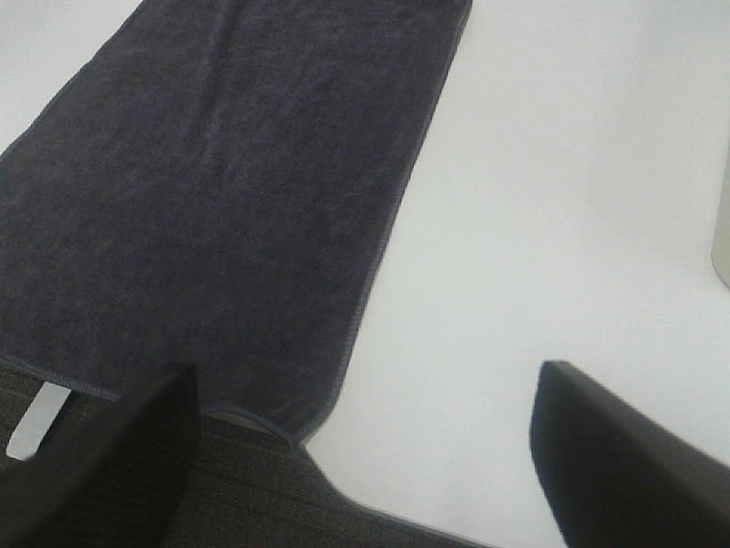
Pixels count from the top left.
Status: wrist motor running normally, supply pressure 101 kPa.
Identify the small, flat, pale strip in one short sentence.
It looks like a white fabric tag.
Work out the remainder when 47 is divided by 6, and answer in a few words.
The remainder is 5
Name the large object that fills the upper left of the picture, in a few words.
A dark grey towel
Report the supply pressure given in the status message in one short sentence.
The supply pressure is 101 kPa.
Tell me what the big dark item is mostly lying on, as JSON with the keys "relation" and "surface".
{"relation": "on", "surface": "white tabletop"}
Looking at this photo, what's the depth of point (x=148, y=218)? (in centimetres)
The estimated depth of point (x=148, y=218) from the camera is 40.5 cm.
